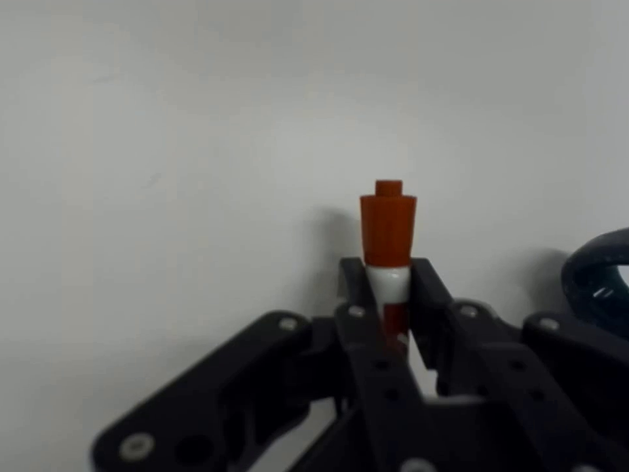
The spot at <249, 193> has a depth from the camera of 18.2 cm.
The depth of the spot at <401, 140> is 19.9 cm.
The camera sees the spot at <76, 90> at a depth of 16.8 cm.
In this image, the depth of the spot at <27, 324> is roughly 16.0 cm.
